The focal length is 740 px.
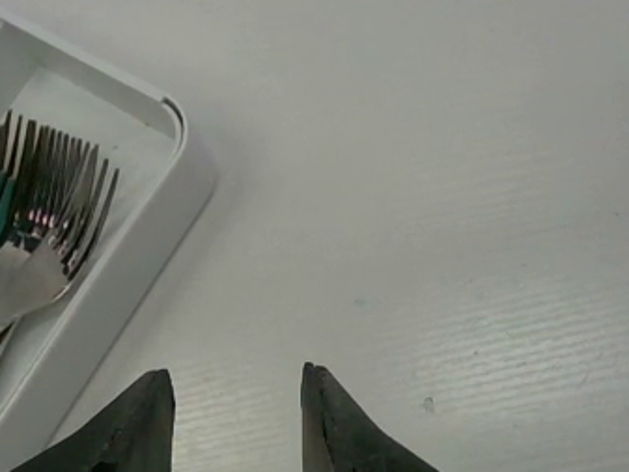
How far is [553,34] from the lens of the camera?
0.994 ft

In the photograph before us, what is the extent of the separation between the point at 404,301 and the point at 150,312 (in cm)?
9.9

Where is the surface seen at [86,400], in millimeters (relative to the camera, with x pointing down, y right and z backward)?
(65, -90, -282)

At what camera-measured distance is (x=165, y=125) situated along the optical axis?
0.295 meters

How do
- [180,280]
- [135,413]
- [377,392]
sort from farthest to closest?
[180,280] > [377,392] > [135,413]

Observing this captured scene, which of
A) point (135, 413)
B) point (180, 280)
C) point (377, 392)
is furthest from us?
point (180, 280)

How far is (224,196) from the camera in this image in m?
0.300

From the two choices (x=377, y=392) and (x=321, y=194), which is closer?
(x=377, y=392)

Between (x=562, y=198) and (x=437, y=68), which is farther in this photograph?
(x=437, y=68)

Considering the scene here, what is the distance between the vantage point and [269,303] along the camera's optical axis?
11.21 inches

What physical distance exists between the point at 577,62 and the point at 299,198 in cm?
12.0

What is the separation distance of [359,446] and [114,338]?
0.204 metres

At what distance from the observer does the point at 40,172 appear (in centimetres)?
29.6

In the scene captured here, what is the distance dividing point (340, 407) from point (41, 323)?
203mm

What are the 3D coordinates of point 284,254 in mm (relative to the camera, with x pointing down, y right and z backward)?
(8, -12, -290)

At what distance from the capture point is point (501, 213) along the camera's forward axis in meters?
0.284

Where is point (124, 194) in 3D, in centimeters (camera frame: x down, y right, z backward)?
(-1.7, -7.8, -30.1)

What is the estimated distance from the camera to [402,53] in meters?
0.309

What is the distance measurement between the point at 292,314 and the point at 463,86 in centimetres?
11.3

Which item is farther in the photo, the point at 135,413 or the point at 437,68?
the point at 437,68

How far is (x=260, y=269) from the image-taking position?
0.949 feet

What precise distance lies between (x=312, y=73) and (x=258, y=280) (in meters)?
0.090

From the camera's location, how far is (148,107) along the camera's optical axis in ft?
0.930
